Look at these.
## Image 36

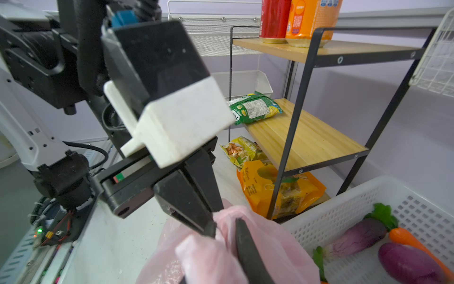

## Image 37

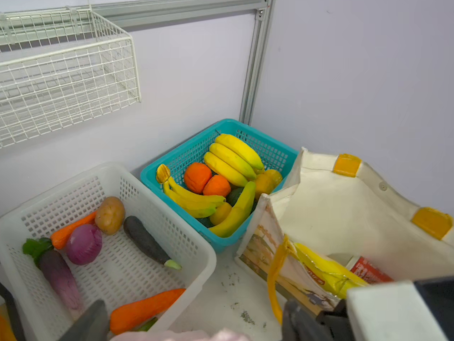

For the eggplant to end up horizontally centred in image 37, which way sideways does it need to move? right
